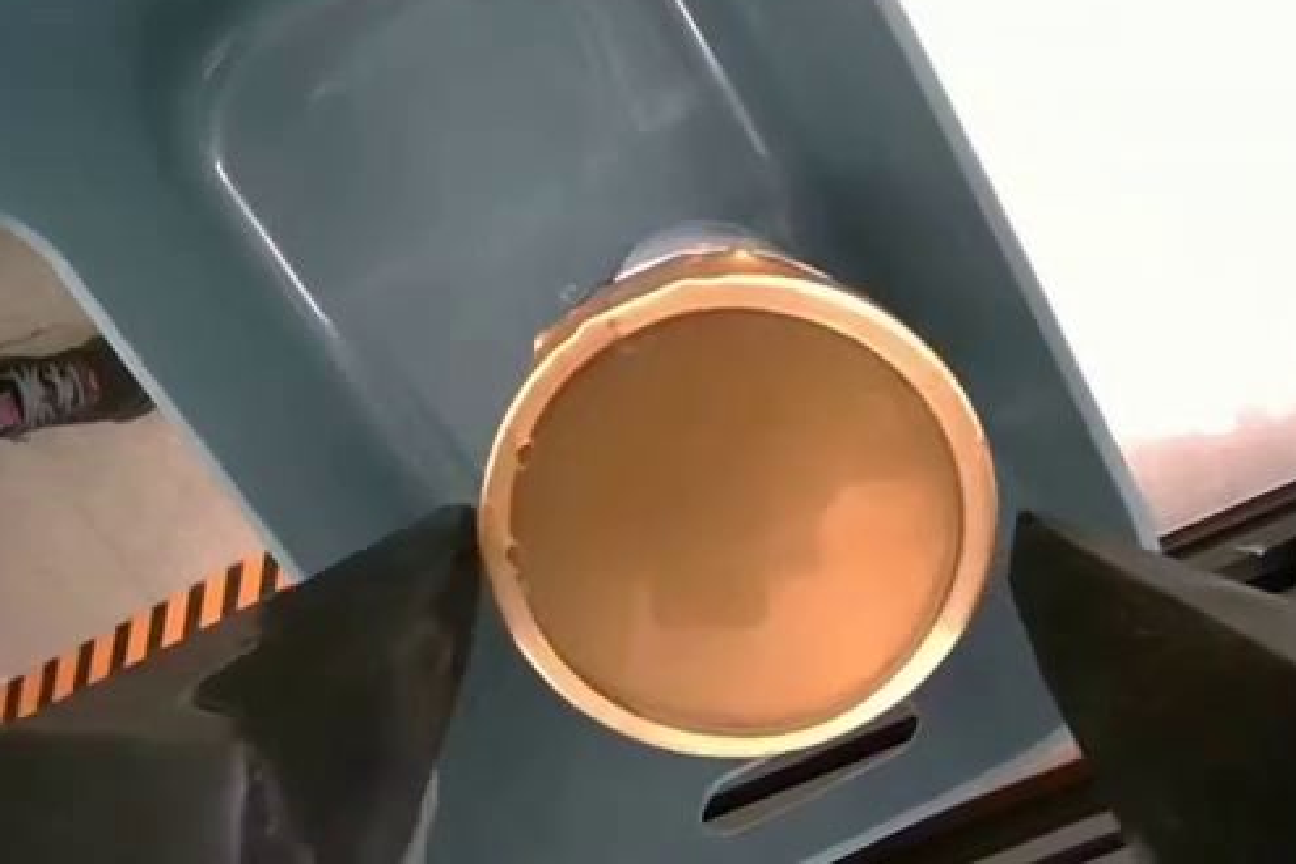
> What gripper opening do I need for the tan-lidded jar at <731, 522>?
2.4 inches
